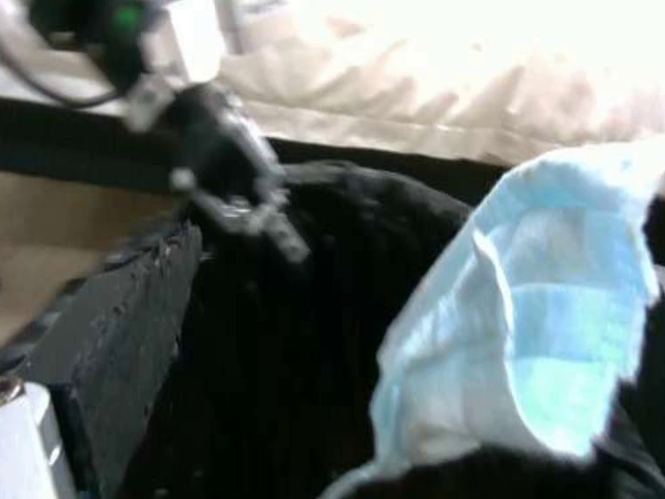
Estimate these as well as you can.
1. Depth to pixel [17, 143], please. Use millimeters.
The depth is 525 mm.
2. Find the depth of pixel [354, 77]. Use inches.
That's 23.7 in.
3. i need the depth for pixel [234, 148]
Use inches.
Looks like 8.7 in.
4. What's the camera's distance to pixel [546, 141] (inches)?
About 28.1 in from the camera.
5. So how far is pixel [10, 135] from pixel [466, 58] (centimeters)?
Roughly 61.2 cm in a straight line.
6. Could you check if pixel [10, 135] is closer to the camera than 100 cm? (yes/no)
Yes.
